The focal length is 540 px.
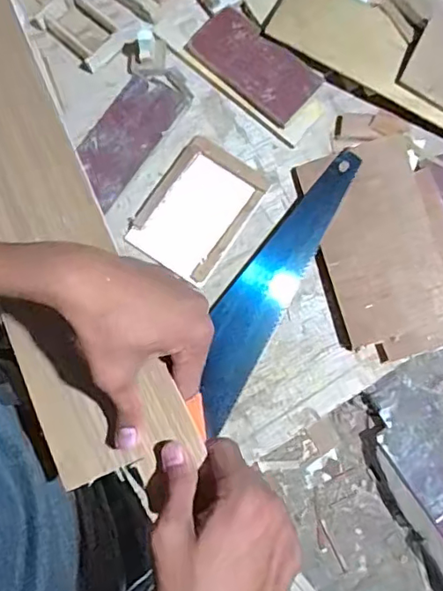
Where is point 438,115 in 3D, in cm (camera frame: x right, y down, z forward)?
(31.6, -26.2, 75.9)

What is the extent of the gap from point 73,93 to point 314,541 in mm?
1144

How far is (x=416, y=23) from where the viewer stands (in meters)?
0.778

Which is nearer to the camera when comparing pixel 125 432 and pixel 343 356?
pixel 125 432

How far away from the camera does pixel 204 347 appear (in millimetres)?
367

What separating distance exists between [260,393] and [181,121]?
0.407 m

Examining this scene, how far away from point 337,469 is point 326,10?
3.460 ft

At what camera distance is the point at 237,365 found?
73.3cm

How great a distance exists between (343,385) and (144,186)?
39.4cm

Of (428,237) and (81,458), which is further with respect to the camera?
(428,237)

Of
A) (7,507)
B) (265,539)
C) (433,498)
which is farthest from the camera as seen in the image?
(433,498)

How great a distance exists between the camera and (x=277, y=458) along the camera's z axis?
54.86 inches

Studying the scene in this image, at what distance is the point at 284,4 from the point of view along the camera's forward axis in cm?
78.8

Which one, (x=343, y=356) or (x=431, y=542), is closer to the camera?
(x=343, y=356)

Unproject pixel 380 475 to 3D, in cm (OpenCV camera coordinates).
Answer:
(38.4, 43.0, 132.6)

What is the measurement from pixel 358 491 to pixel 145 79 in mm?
1083

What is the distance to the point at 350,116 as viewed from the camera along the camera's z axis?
0.781 meters

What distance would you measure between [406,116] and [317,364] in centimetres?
38.3

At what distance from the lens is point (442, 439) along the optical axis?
1.289 m

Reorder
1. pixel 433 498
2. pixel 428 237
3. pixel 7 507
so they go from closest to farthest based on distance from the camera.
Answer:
pixel 7 507, pixel 428 237, pixel 433 498

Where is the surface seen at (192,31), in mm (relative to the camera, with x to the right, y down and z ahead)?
(-46, -425, 849)

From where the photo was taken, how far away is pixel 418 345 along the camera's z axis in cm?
72.0

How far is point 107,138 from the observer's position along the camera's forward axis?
78.6 centimetres
